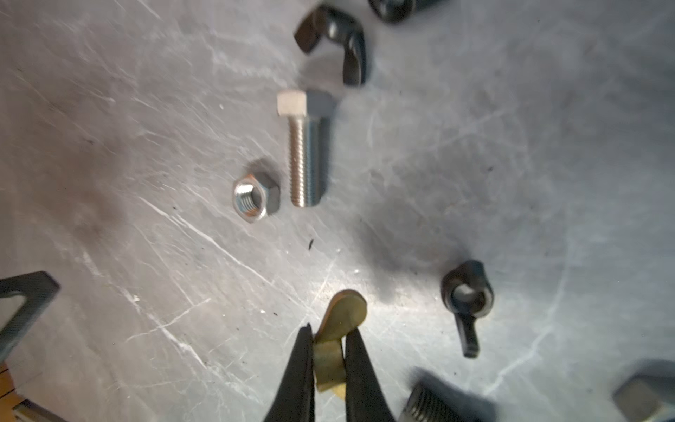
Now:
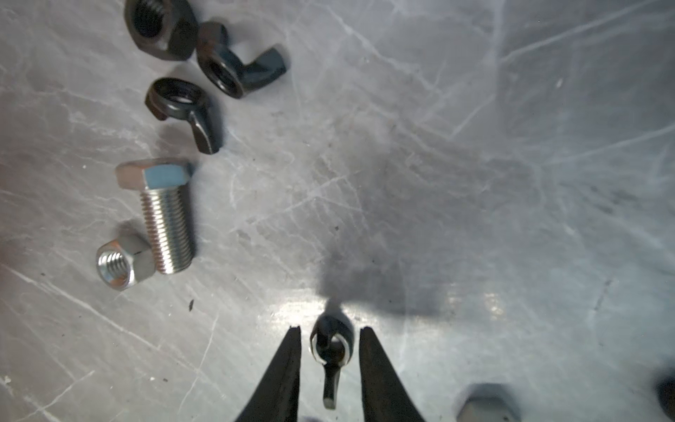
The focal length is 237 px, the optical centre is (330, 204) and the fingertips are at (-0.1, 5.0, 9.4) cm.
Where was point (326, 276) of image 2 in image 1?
[468, 222]
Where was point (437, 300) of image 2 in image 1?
[612, 257]
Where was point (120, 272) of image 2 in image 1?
[250, 205]
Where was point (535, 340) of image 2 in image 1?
out of view
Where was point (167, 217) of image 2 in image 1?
[308, 149]
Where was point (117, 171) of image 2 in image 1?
[277, 99]
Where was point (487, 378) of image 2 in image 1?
[666, 355]
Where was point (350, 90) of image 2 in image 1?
[536, 6]
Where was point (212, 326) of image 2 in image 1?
[329, 267]
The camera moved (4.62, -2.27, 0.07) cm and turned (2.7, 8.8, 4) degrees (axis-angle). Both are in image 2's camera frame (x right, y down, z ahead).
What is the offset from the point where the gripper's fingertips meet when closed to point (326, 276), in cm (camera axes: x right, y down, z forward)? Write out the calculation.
Same point in image 1: (468, 222)
Lens distortion: small
With the camera's turn undone = (468, 222) rotated by (-2.7, -8.8, -4) degrees = (425, 224)
Shift in x = 425 - 326 = 99 px
Pixels from centre = 425 - 330 = 95 px
Depth = (focal length * move right - pixels from centre * move ahead) / shift = (237 * 4.62 - 95 * 0.07) / 99 = (1094.94 - 6.65) / 99 = 1088.29 / 99 = 11.0 cm
Right of the camera: about -0.2 cm
Down from the camera: about 3.1 cm
From the fingertips = (right, down, depth) - fingertips = (-0.2, 3.1, 11.0) - (-0.1, 5.0, 9.4) = (-0.1, -1.9, 1.6) cm
Would the fingertips close on that exact spot? no
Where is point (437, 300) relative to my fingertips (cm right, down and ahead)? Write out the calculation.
Same point in image 1: (612, 257)
Lens distortion: small
With the camera's turn undone = (612, 257) rotated by (-2.7, -8.8, -4) degrees = (542, 244)
Shift in x = 542 - 437 = 105 px
Pixels from centre = 542 - 330 = 212 px
Depth = (focal length * move right - pixels from centre * move ahead) / shift = (237 * 4.62 - 212 * 0.07) / 105 = (1094.94 - 14.84) / 105 = 1080.1 / 105 = 10.3 cm
Right of the camera: about 4.7 cm
Down from the camera: about 3.9 cm
From the fingertips = (right, down, depth) - fingertips = (4.7, 3.9, 10.3) - (-0.1, 5.0, 9.4) = (4.8, -1.1, 0.9) cm
Would the fingertips close on that exact spot? maybe
